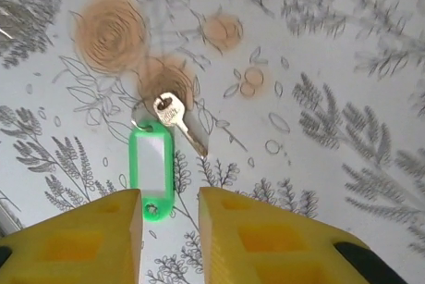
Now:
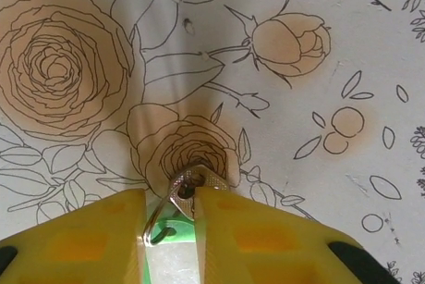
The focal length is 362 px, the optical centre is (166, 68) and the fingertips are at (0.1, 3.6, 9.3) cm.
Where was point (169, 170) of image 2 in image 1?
[155, 96]
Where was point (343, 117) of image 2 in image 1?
[251, 73]
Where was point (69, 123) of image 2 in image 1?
[111, 64]
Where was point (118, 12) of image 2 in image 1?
[141, 11]
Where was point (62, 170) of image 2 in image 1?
[103, 90]
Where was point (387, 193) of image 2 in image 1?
[281, 126]
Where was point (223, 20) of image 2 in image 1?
[188, 17]
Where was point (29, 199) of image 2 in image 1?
[85, 105]
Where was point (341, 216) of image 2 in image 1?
[252, 140]
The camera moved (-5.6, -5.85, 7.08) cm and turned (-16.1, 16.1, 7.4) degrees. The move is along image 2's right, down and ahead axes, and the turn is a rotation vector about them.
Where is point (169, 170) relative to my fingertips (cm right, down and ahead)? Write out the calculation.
In image 1: (155, 96)
Lens distortion: small
Without the rotation = (155, 96) rotated by (16.1, -16.1, -7.4) degrees = (45, 0)
Disparity in y = 0 - 170 = -170 px
Pixels from centre = 0 - 68 = -68 px
Depth = (focal length × move down - pixels from centre × move ahead) / disparity = (362 × (-5.85) - (-68) × 7.08) / (-170) = (-2117.7 - (-481.44)) / (-170) = -1636.26 / (-170) = 9.6 cm
Right of the camera = (x - centre x) × depth / focal length = (169 - 166) × 9.6 / 362 = 0.1 cm
Down from the camera = (y - centre y) × depth / focal length = (170 - 68) × 9.6 / 362 = 2.7 cm
Offset = (right, down, depth) - fingertips = (0.1, 2.7, 9.6) - (0.1, 3.6, 9.3) = (0.0, -0.9, 0.3) cm
Between the fingers? maybe
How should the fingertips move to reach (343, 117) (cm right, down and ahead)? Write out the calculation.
In image 1: (251, 73)
Lens distortion: small
Without the rotation = (251, 73) rotated by (16.1, -16.1, -7.4) degrees = (142, -35)
Disparity in x = 142 - 343 = -201 px
Pixels from centre = 142 - 166 = -24 px
Depth = (focal length × move right - pixels from centre × move ahead) / disparity = (362 × (-5.6) - (-24) × 7.08) / (-201) = (-2027.2 - (-169.92)) / (-201) = -1857.28 / (-201) = 9.2 cm
Right of the camera = (x - centre x) × depth / focal length = (343 - 166) × 9.2 / 362 = 4.5 cm
Down from the camera = (y - centre y) × depth / focal length = (117 - 68) × 9.2 / 362 = 1.2 cm
Offset = (right, down, depth) - fingertips = (4.5, 1.2, 9.2) - (0.1, 3.6, 9.3) = (4.4, -2.4, -0.1) cm
Between the fingers? no
